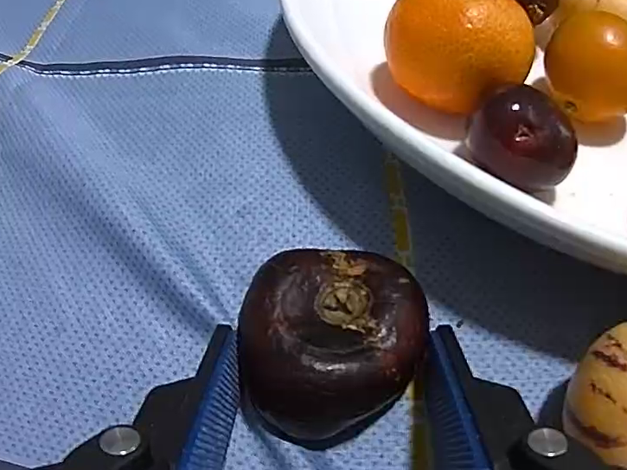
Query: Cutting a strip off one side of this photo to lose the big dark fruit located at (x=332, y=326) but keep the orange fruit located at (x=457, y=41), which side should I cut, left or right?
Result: left
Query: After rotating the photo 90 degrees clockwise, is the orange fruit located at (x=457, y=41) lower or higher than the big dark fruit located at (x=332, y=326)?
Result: lower
